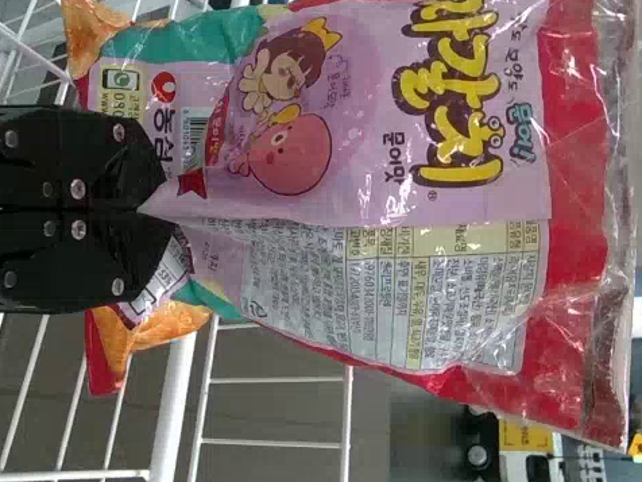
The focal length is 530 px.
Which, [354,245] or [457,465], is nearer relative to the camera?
[354,245]

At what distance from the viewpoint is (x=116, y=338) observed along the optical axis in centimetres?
20.1

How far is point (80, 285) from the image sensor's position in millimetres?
137

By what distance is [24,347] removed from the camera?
0.398 metres

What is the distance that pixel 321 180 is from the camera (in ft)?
0.465

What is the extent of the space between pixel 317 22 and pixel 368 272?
8.0cm

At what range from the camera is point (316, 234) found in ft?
0.475

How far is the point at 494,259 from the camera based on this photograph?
143 mm

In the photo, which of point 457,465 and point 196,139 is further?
point 457,465

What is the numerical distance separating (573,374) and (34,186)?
153 mm

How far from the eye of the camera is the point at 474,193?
13.9cm

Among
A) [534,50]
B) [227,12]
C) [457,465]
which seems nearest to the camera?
[534,50]

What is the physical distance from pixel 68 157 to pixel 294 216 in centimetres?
5.8

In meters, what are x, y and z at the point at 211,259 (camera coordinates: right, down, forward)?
(-0.034, 0.006, 0.170)

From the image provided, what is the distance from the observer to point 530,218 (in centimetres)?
14.1

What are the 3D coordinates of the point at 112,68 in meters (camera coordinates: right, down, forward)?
(-0.074, -0.062, 0.189)

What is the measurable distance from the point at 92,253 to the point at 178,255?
4.1 cm

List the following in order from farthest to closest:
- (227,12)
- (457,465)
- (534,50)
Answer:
(457,465)
(227,12)
(534,50)

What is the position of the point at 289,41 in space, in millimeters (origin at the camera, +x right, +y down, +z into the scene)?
(-10, -63, 164)

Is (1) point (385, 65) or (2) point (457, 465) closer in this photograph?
(1) point (385, 65)

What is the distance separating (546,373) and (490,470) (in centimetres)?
454.4

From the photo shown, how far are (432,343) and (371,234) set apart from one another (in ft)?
0.142

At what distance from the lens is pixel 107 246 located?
147mm
